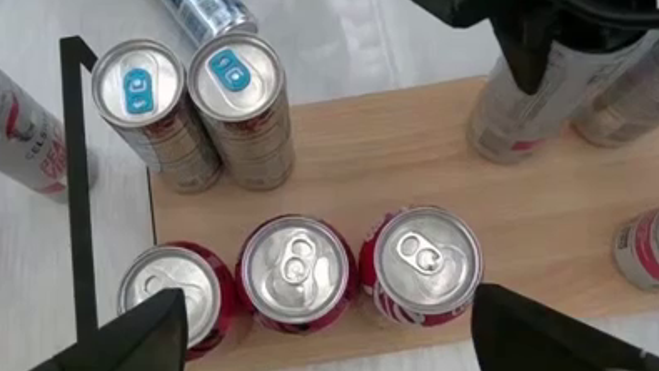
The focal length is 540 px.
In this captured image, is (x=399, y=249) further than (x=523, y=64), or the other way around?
(x=523, y=64)

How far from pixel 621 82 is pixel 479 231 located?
0.129 m

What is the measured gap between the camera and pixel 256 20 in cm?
45.5

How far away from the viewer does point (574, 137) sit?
0.424m

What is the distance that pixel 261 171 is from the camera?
1.180 ft

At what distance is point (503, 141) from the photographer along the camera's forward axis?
1.266ft

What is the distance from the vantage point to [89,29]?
1.628 ft

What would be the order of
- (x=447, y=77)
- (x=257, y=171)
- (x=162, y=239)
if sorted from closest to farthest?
(x=257, y=171) → (x=162, y=239) → (x=447, y=77)

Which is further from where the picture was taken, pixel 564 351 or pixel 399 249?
pixel 399 249

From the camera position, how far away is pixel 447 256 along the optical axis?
274 millimetres

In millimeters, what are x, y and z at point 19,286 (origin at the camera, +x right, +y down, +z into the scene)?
(-262, 85, 426)

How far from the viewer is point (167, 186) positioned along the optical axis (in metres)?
0.402

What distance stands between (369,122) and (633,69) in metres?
0.171

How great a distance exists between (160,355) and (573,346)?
0.063 metres

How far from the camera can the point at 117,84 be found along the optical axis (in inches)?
11.29

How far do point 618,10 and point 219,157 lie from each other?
24.8 cm

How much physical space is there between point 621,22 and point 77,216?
259 millimetres

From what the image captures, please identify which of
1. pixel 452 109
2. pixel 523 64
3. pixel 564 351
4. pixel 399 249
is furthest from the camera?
pixel 452 109

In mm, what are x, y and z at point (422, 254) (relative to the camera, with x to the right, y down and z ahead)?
(46, 35, 273)

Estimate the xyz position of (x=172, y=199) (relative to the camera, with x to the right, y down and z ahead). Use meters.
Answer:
(-0.120, 0.011, 0.401)

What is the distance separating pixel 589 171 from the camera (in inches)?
16.40

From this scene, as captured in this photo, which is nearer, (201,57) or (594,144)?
(201,57)

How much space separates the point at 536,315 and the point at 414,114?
343mm
